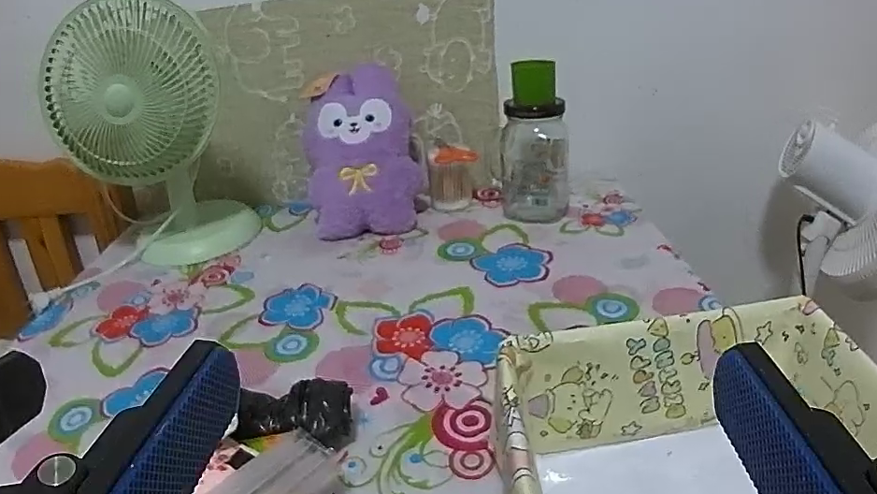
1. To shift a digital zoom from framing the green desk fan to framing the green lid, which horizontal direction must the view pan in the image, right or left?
right
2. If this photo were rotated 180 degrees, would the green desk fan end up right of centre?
yes
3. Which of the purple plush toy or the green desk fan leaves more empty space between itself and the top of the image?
the purple plush toy
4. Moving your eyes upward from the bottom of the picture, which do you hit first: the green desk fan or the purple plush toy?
the purple plush toy
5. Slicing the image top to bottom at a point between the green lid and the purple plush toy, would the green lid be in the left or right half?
right
